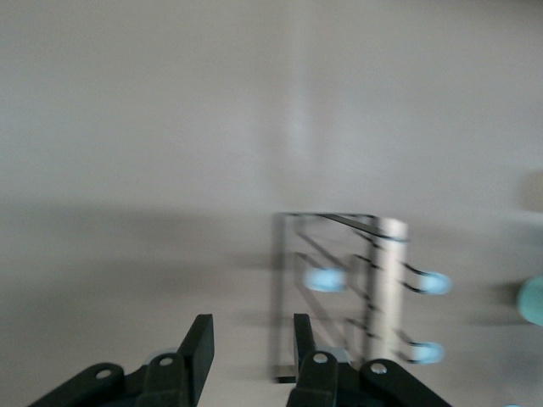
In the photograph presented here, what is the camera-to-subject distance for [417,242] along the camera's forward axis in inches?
18.04

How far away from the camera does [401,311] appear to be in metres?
0.464

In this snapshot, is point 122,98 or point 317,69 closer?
point 122,98

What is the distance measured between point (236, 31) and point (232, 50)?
2.3 cm

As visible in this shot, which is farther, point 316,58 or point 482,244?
point 482,244

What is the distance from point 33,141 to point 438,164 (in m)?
0.512

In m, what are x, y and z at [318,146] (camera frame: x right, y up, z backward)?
(0.058, 0.079, -0.427)

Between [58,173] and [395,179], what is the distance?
16.72 inches

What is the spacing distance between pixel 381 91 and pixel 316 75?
9.1 centimetres

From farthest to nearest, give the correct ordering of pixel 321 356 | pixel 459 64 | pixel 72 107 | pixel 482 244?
pixel 482 244 → pixel 459 64 → pixel 72 107 → pixel 321 356

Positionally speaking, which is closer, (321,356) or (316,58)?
(321,356)

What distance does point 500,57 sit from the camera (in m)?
0.452

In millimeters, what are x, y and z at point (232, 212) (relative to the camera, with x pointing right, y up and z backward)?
(-53, -7, -418)

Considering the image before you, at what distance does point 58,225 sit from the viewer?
390mm

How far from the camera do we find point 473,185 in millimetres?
464

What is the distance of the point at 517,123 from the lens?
0.465 meters

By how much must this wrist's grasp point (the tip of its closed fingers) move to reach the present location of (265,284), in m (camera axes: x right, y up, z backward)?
(0.000, -0.039, -0.268)

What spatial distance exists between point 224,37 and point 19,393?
502 mm

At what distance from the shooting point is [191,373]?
0.124m

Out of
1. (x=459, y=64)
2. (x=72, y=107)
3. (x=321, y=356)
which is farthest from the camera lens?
(x=459, y=64)

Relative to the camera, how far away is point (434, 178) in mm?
454

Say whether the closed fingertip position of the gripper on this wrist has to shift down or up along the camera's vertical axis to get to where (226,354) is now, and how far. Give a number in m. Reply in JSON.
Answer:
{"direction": "down", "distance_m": 0.133}

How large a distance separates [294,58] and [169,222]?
26.0cm

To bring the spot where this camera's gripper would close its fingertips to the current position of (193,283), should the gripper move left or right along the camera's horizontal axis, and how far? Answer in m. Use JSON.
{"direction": "left", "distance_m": 0.093}

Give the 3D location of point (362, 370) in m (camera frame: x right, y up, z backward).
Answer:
(0.030, -0.055, -0.110)

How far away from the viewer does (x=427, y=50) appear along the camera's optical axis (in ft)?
1.432

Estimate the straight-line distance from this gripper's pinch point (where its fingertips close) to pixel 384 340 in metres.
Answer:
0.209
